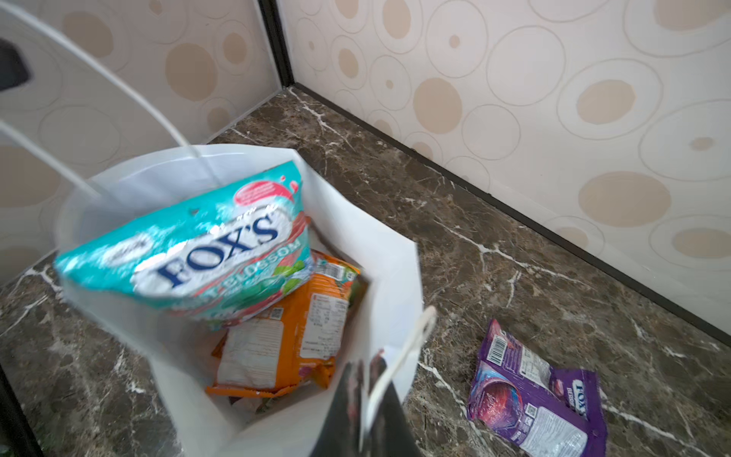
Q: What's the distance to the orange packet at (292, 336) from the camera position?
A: 18.7 centimeters.
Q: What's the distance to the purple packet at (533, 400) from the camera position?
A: 32.0 centimeters.
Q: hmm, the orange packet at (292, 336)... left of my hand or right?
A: Left.
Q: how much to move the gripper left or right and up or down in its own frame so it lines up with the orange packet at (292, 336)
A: 5.3 centimeters to the left / 6.3 centimeters down.
